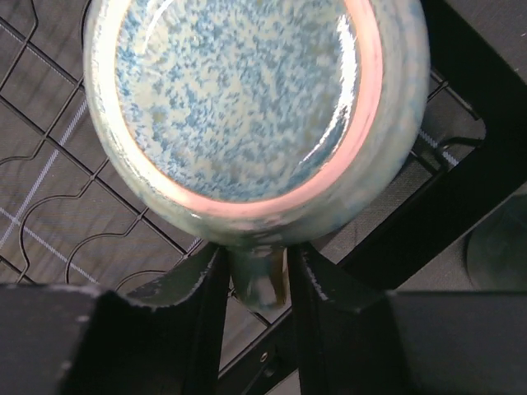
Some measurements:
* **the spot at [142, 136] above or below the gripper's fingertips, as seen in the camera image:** above
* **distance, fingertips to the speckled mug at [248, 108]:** 8.0 centimeters
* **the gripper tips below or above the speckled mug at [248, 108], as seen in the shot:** below
